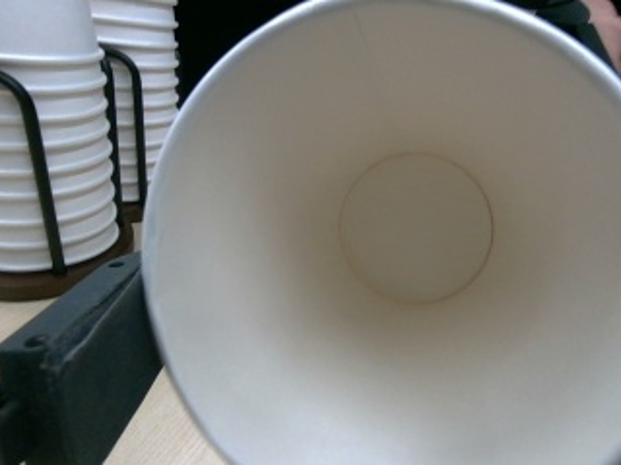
the point at column 37, row 183 z-depth	22.7cm
camera-nearest of the point at column 130, row 163 and the point at column 45, row 436	The point at column 45, row 436
distance from the point at column 509, row 28 to the point at column 130, row 163	31.4cm
range the point at column 160, row 243 to the point at column 26, row 194	20.4cm
closest to lens, the point at column 146, row 64 or the point at column 26, row 194	The point at column 26, row 194
the point at column 160, row 243 depth value	7.3cm
measured depth of the point at column 509, row 28	5.7cm
